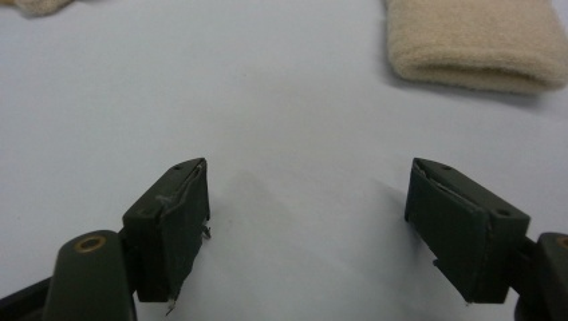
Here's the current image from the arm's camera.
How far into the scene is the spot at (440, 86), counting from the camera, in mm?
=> 139 millimeters
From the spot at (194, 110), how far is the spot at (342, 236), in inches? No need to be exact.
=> 3 inches
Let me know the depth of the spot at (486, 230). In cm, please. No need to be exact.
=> 6 centimeters
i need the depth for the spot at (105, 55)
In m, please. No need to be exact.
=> 0.15 meters
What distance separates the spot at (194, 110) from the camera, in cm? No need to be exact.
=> 13 centimeters
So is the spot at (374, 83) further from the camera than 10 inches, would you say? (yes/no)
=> No
